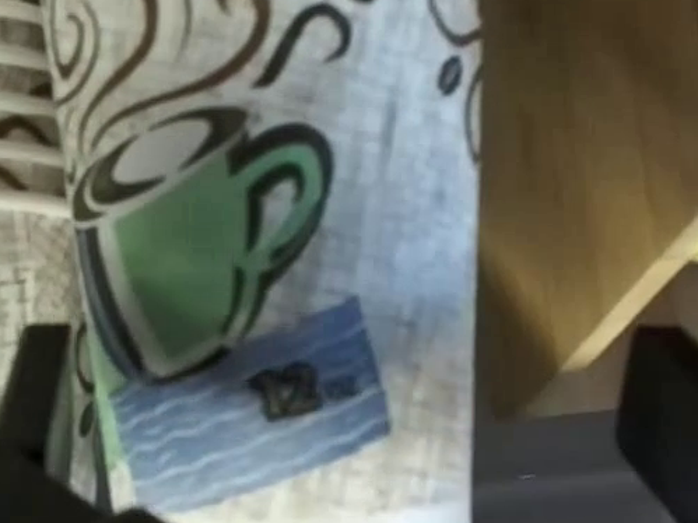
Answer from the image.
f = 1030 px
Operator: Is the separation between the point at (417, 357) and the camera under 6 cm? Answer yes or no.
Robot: No
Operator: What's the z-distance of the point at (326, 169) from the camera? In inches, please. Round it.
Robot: Approximately 6 in.
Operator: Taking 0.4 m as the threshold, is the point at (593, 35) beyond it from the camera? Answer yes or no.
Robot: No
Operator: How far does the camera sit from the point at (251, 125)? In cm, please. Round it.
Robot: It's roughly 15 cm from the lens.
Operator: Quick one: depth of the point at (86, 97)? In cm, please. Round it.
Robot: Looks like 15 cm.
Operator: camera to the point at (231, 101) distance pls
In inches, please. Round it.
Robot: 6 in from the camera.
